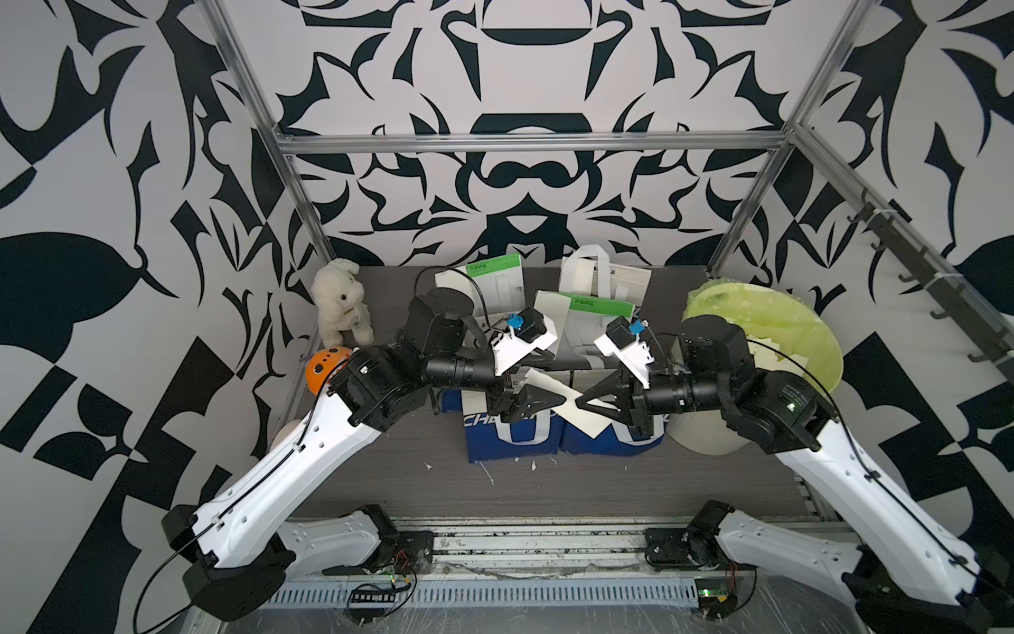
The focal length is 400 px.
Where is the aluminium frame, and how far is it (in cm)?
(778, 139), 95.9 cm
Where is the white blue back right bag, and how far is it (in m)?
(586, 270), 0.894 m
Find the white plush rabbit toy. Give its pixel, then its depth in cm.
(339, 294), 92.9 cm
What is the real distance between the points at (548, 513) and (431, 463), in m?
0.266
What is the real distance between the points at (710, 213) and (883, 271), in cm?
47.3
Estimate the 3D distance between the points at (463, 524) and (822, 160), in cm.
105.0
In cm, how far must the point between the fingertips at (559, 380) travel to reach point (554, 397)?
4.9
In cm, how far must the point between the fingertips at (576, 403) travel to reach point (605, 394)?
5.2
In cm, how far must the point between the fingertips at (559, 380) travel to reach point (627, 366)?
10.1
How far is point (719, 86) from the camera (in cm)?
88.4
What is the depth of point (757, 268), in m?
1.087
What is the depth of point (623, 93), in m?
0.900
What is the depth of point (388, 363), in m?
0.453
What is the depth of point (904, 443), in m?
0.701
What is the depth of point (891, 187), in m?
0.715
